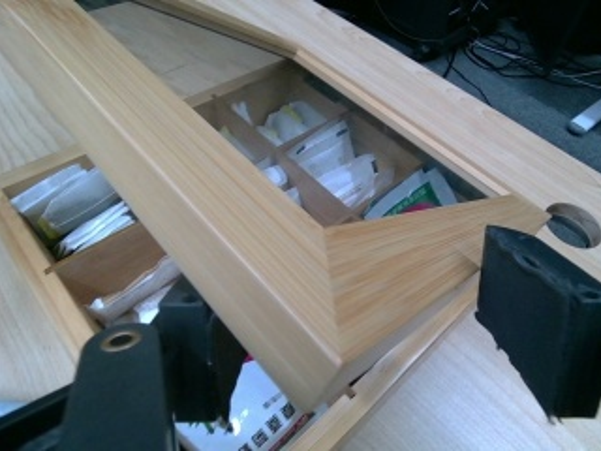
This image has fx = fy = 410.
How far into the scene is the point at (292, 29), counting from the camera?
50.5 centimetres

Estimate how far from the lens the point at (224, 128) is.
30.1 centimetres

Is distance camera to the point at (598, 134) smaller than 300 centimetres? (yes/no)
Yes

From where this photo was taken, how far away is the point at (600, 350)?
6.3 centimetres

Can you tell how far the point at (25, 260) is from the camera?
21.1 centimetres

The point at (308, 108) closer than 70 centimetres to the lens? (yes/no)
Yes

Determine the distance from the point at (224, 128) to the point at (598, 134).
168.3 centimetres

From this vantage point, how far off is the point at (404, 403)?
24.3 centimetres

